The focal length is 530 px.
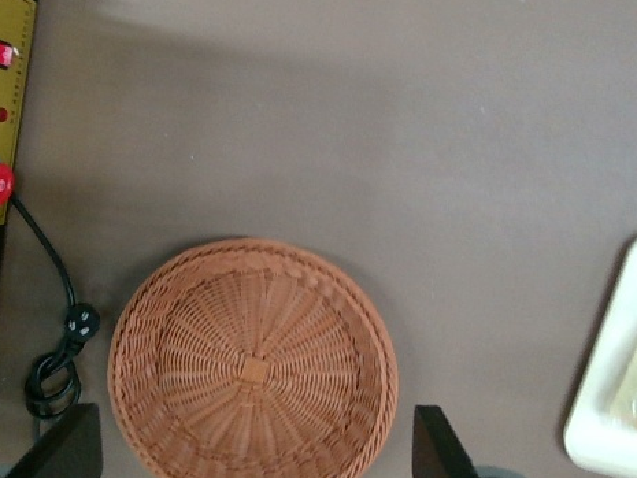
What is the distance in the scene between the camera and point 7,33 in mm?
485

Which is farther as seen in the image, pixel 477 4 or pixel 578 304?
pixel 578 304

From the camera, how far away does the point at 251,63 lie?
21.30 inches

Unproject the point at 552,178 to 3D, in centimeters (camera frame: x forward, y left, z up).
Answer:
(54.9, -23.9, 6.2)

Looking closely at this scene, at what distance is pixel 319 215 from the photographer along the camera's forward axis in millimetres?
560

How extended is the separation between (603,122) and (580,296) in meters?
0.179

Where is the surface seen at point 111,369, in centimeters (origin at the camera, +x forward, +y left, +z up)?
(53.1, 21.0, -13.2)

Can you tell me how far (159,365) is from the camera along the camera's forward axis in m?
0.571

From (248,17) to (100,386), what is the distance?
0.433m

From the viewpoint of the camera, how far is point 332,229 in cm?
56.1

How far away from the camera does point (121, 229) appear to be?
1.858ft

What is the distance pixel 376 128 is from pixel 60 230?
1.167 feet

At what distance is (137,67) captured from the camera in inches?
21.40

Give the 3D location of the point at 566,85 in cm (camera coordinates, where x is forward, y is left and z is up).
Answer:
(53.7, -24.7, 15.3)

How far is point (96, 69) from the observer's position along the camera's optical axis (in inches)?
21.44

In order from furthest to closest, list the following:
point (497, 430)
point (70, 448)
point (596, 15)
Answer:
1. point (497, 430)
2. point (596, 15)
3. point (70, 448)

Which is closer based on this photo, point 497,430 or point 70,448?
point 70,448

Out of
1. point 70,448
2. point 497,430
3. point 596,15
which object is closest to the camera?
point 70,448

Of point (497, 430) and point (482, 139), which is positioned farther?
point (497, 430)

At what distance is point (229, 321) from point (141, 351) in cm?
9.7

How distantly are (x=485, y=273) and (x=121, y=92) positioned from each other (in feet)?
1.398

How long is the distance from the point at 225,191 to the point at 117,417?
10.17 inches

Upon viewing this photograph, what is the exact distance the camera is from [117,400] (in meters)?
0.537
